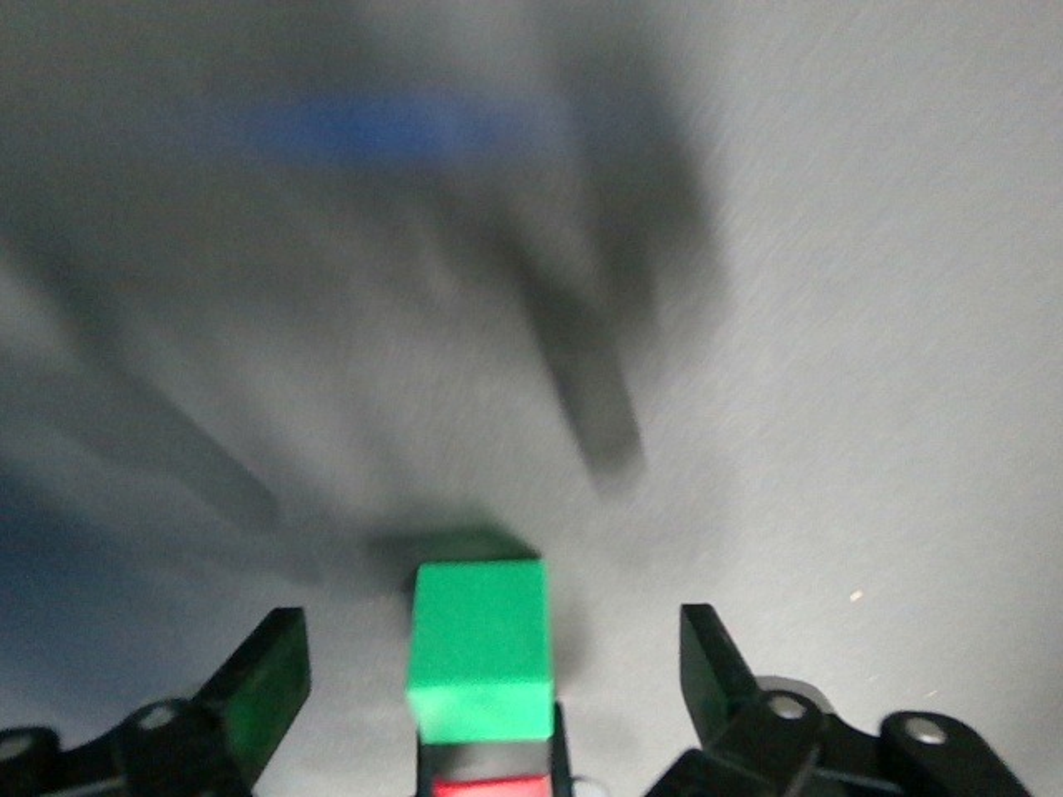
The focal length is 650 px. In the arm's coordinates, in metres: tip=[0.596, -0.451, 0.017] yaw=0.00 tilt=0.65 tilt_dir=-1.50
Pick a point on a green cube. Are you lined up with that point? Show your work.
Green cube: pixel (479, 648)
Going straight down, the gripper lands at: (496, 648)
Gap right in the picture ≈ -0.004 m
Gap up in the picture ≈ 0.014 m
Picture right, in the arm's axes = (cos(yaw), sin(yaw)) = (cos(0.00), sin(0.00)) = (1.000, 0.000)
Picture up, in the arm's axes = (-sin(yaw), cos(yaw)) = (0.000, 1.000)
Move = gap right × picture right + gap up × picture up = -0.004 × (1.000, 0.000) + 0.014 × (0.000, 1.000) = (-0.004, 0.014) m
Goal = tip + move = (0.596, -0.451) + (-0.004, 0.014) = (0.592, -0.437) m
Length of the move = √((-0.004)² + 0.014²) = 0.015 m
Lined up (within 0.02 m)? 0.015 < 0.02, so yes
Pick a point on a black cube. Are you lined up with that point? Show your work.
Black cube: pixel (485, 761)
Going straight down, the gripper lands at: (496, 648)
Gap right in the picture ≈ -0.007 m
Gap up in the picture ≈ -0.047 m
Picture right, in the arm's axes = (cos(yaw), sin(yaw)) = (cos(0.00), sin(0.00)) = (1.000, 0.000)
Picture up, in the arm's axes = (-sin(yaw), cos(yaw)) = (0.000, 1.000)
Move = gap right × picture right + gap up × picture up = -0.007 × (1.000, 0.000) + (-0.047) × (0.000, 1.000) = (-0.007, -0.047) m
Goal = tip + move = (0.596, -0.451) + (-0.007, -0.047) = (0.589, -0.498) m
Length of the move = √((-0.007)² + (-0.047)²) = 0.048 m
Lined up (within 0.02 m)? 0.048 ≥ 0.02, so no
